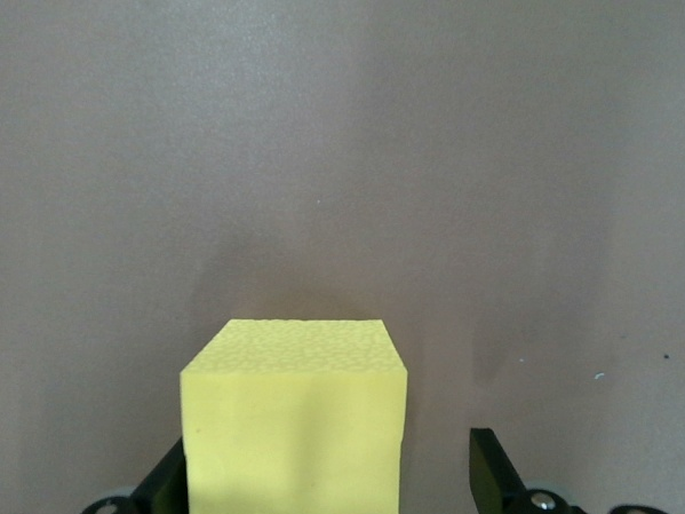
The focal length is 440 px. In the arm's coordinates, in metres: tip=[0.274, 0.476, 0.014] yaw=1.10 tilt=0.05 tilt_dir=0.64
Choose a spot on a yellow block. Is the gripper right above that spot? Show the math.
Yellow block: at (295, 403)
Going straight down, the gripper lands at: (339, 437)
Offset right in the picture ≈ -0.010 m
Offset up in the picture ≈ 0.037 m
Picture right, in the arm's axes = (cos(yaw), sin(yaw)) = (cos(1.10), sin(1.10)) = (0.454, 0.891)
Picture up, in the arm's axes = (-sin(yaw), cos(yaw)) = (-0.891, 0.454)
Move = offset right · picture right + offset up · picture up = -0.010 · (0.454, 0.891) + 0.037 · (-0.891, 0.454) = (-0.038, 0.008) m
New position = tip + move = (0.274, 0.476) + (-0.038, 0.008) = (0.236, 0.484) m
Distance to move = √((-0.038)² + 0.008²) = 0.039 m
Lined up (within 0.02 m)? 0.039 ≥ 0.02, so no
